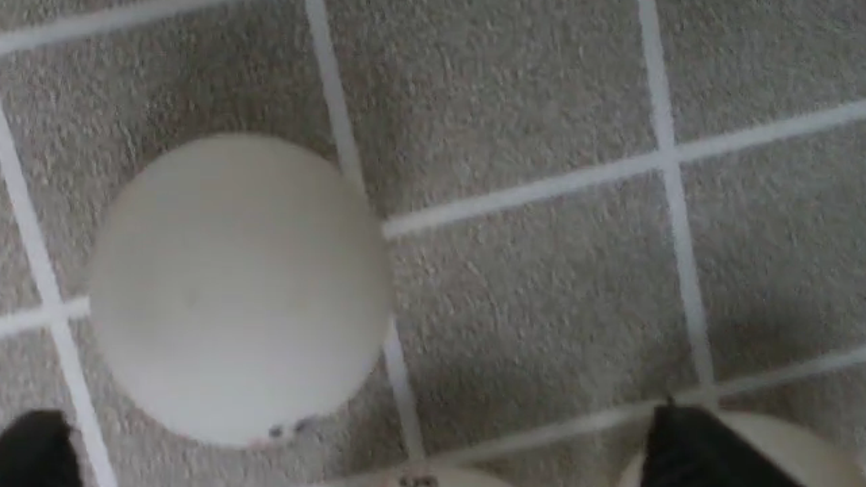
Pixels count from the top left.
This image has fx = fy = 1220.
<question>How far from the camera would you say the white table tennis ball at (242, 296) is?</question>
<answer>approx. 14.6 centimeters</answer>
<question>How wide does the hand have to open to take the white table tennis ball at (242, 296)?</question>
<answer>approx. 3.8 centimeters</answer>
